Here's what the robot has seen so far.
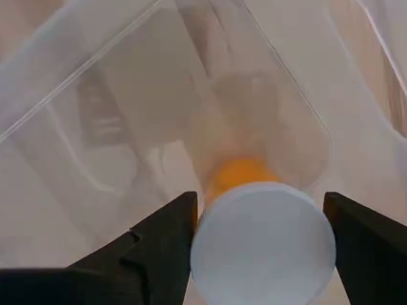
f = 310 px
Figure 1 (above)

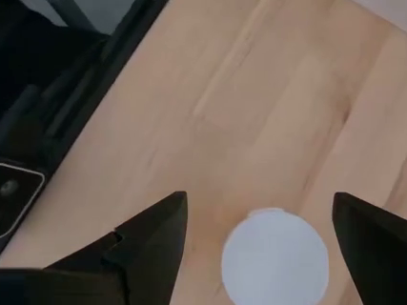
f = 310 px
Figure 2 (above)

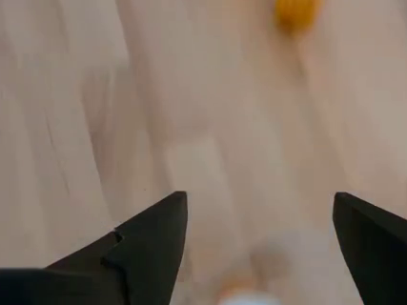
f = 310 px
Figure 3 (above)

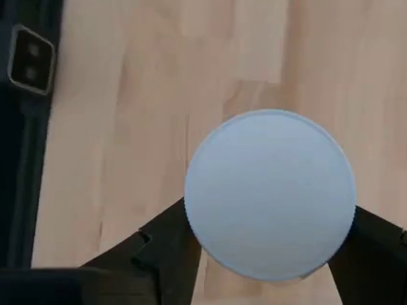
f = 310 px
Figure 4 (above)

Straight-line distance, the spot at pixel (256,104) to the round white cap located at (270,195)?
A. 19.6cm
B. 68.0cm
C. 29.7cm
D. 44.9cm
A.
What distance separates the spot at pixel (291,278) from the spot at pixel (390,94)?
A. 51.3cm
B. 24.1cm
B.
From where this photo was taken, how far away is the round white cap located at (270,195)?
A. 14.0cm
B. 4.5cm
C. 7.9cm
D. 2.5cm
C.
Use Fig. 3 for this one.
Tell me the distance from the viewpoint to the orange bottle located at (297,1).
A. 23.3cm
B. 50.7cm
A.
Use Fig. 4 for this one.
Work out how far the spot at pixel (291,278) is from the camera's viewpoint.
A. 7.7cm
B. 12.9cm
A.
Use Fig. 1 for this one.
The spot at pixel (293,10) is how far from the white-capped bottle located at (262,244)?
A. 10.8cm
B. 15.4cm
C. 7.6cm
A.
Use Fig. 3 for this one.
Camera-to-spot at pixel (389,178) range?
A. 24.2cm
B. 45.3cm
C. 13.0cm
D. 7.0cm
A.
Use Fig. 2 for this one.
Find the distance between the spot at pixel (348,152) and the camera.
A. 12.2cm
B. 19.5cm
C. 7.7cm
B.
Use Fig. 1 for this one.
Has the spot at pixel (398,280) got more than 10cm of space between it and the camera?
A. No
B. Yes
A.
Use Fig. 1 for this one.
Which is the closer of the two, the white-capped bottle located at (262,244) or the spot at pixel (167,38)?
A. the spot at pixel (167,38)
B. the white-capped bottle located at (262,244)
B.
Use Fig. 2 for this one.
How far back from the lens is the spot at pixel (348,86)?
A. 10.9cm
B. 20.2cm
B.
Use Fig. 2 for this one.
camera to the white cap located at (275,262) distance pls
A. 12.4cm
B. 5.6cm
A.
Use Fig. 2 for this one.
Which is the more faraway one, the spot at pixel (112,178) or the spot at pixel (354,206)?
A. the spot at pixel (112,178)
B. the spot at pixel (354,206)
A.
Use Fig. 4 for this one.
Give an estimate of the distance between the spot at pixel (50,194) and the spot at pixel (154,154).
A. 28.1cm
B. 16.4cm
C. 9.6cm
C.
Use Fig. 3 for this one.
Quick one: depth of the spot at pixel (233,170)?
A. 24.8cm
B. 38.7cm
A.
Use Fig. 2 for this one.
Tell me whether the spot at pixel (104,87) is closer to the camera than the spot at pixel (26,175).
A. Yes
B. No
B.
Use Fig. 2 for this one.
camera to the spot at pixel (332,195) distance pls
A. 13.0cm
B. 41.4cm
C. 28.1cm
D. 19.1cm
D.
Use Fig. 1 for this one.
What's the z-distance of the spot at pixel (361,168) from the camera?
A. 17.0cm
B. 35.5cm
A.
